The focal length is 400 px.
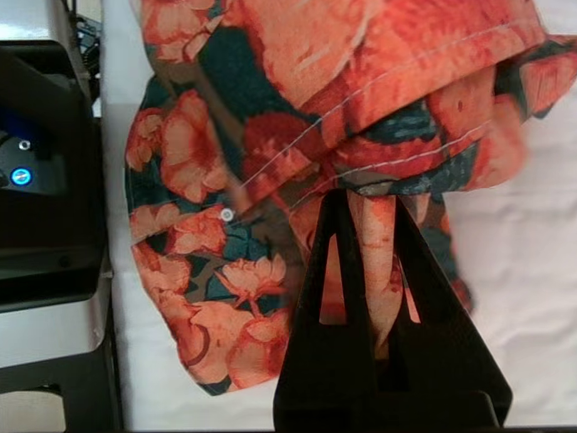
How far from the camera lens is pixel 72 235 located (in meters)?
0.388

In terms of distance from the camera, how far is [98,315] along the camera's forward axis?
1.395 ft

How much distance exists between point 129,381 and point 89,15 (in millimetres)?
410

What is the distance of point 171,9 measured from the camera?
398 millimetres

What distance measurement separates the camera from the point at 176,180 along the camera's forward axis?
40.1 cm

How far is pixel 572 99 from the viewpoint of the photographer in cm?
35.9

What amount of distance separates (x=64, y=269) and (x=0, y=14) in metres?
0.263

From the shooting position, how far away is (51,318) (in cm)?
41.3

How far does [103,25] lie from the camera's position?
47.2cm

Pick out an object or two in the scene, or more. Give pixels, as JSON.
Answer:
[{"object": "shirt", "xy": [367, 100]}]

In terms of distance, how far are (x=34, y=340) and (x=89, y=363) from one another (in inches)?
2.14

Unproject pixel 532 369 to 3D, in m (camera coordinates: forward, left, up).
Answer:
(0.368, -0.240, -0.151)

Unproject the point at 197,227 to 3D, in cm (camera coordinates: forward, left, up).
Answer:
(39.8, 8.7, -1.1)

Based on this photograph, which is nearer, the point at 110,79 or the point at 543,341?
the point at 543,341

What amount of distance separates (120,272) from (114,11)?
0.956ft

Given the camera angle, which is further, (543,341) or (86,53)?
(86,53)

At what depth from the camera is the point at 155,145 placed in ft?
1.388
